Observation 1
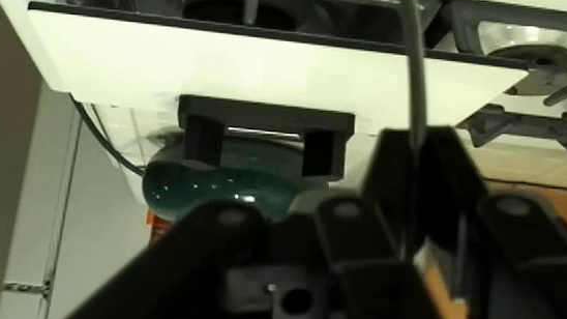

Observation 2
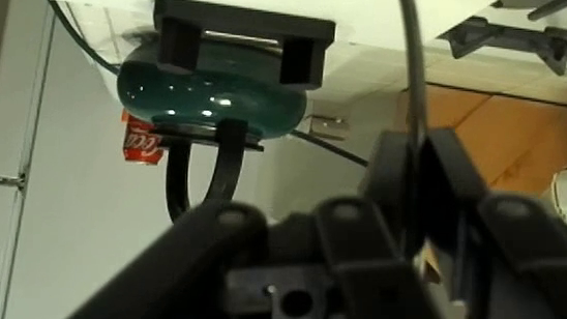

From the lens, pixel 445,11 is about fifty-one centimetres away.
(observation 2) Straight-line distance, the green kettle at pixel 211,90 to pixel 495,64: twenty-nine centimetres.
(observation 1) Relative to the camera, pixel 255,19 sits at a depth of forty-six centimetres.
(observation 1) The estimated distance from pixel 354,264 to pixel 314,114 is forty-eight centimetres.
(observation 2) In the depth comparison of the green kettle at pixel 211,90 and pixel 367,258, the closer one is pixel 367,258.
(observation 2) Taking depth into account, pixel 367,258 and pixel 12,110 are one hundred forty-three centimetres apart.
